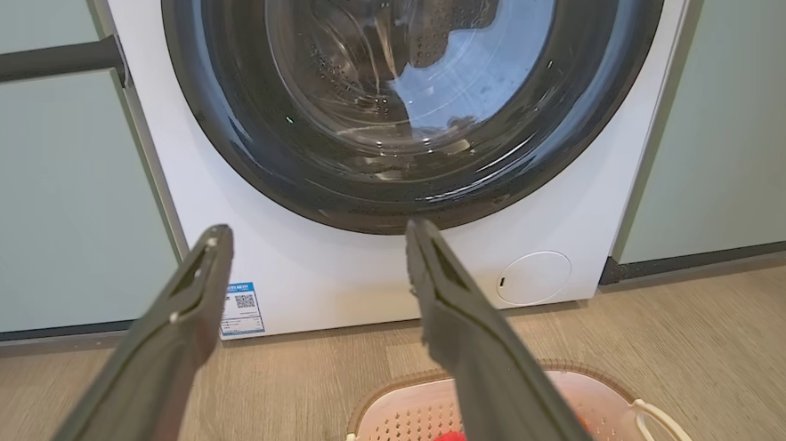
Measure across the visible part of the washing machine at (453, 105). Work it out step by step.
True span ≈ 61.4 cm
Opposite edges: (131, 105), (655, 105)
Apparent span = 655 - 131 = 524 px
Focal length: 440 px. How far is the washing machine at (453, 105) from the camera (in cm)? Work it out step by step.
Distance from the camera = focal length · true span / apparent span = 440 · 61.4 / 524 = 51.6 cm
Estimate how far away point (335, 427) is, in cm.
58.5
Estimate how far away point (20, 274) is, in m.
0.609
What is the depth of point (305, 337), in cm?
71.9
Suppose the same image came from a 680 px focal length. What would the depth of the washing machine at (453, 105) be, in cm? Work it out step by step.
Distance from the camera = focal length · true span / apparent span = 680 · 61.4 / 524 = 79.7 cm
